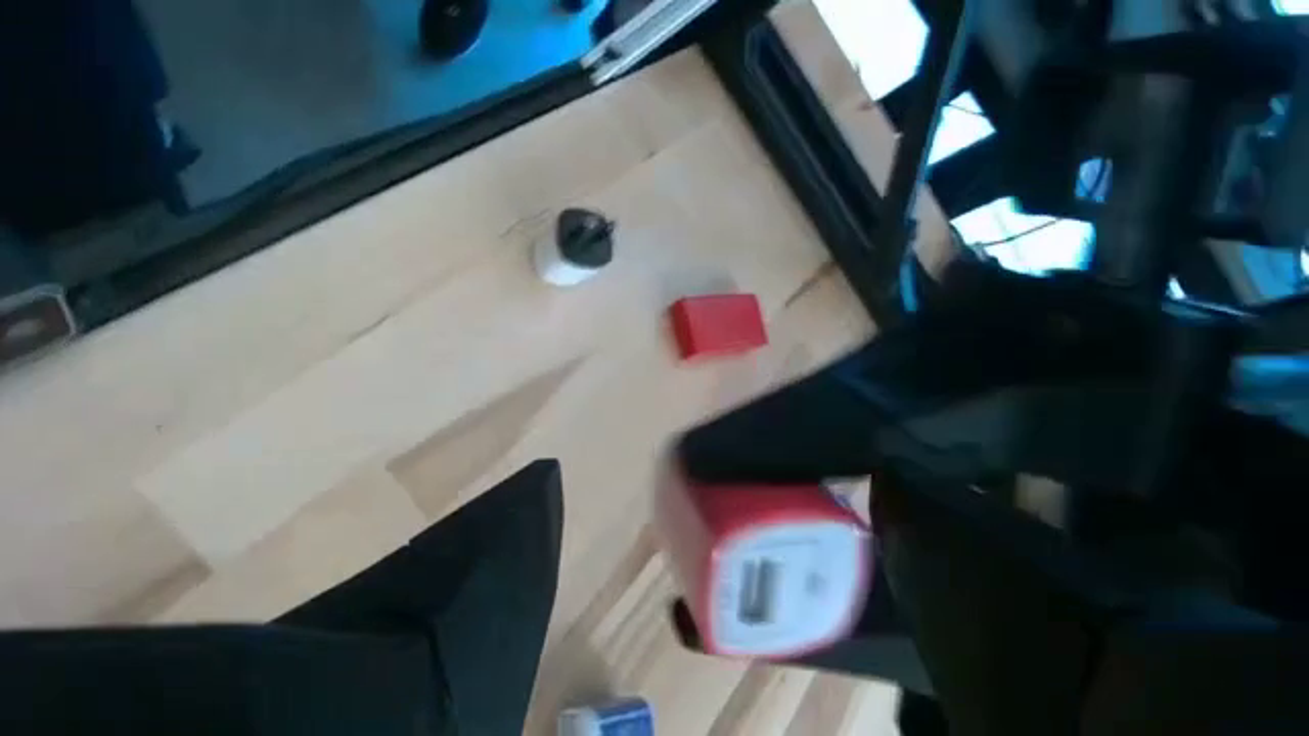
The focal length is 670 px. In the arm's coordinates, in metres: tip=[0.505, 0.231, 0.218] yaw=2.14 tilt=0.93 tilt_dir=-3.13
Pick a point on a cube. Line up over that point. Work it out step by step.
Cube: at (778, 573)
Spot straight below the gripper: (730, 481)
Gap right in the image ≈ 0.007 m
Gap up in the image ≈ -0.014 m
Image right, in the arm's axes = (cos(yaw), sin(yaw)) = (cos(2.14), sin(2.14)) = (-0.539, 0.842)
Image up, in the arm's axes = (-sin(yaw), cos(yaw)) = (-0.842, -0.539)
Move = gap right × image right + gap up × image up = 0.007 × (-0.539, 0.842) + (-0.014) × (-0.842, -0.539) = (0.008, 0.013) m
Goal = tip + move = (0.505, 0.231) + (0.008, 0.013) = (0.513, 0.244) m
Length of the move = √(0.008² + 0.013²) = 0.015 m
Lined up before moving (within 0.02 m)? 0.015 < 0.02, so yes
